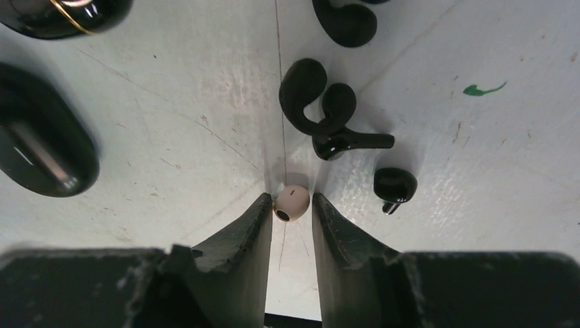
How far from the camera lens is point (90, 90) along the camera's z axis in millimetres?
119

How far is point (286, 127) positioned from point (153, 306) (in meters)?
0.093

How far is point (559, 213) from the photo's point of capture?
5.32 inches

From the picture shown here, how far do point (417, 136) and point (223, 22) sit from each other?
0.268ft

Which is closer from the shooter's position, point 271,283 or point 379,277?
point 379,277

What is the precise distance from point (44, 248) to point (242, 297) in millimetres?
258

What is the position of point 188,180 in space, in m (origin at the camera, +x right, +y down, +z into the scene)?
(-0.054, 0.008, 0.152)

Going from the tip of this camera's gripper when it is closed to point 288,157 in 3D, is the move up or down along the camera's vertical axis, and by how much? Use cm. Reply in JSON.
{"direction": "up", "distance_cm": 2.1}

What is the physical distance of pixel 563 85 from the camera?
0.307 feet

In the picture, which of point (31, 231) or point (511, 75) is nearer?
point (511, 75)

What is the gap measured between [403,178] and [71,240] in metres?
0.241

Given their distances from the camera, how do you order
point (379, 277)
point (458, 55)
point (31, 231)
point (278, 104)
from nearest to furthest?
point (379, 277)
point (458, 55)
point (278, 104)
point (31, 231)

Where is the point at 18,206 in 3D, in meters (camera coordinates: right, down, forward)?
(-0.183, 0.028, 0.194)

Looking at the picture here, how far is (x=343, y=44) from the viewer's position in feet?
0.281

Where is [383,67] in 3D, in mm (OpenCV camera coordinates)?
(30, -32, 98)

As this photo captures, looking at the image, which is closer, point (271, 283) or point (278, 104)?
point (278, 104)

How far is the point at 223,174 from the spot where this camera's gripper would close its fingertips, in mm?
36

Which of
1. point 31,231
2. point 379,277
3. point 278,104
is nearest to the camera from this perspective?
point 379,277

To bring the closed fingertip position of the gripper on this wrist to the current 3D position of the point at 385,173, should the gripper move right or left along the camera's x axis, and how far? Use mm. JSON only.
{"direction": "right", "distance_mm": 40}

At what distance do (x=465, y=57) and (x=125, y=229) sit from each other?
213 mm

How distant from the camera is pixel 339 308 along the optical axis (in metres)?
0.064

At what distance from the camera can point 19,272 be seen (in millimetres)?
34

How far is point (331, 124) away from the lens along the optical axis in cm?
10.0

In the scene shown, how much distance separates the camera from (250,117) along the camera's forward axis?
11.9cm

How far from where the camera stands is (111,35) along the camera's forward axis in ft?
0.332

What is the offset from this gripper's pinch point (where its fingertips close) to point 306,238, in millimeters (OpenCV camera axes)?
(9, 27, 28)

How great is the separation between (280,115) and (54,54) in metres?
0.088
